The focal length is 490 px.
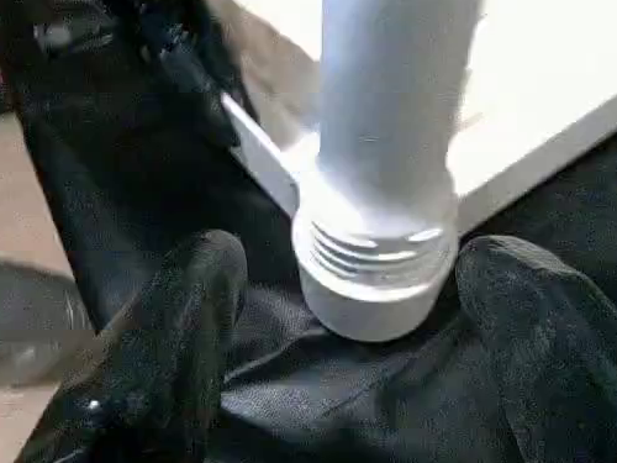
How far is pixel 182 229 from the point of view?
0.243m

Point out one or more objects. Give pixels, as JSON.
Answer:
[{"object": "white leg", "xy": [400, 101]}]

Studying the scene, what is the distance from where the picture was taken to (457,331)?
0.210 m

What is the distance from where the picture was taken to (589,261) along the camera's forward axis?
0.218 metres

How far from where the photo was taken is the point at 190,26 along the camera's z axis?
22.4 cm

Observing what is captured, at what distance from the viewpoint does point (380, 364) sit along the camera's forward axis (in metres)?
0.203

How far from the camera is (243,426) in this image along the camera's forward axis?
190 mm

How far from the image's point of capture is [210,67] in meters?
0.228
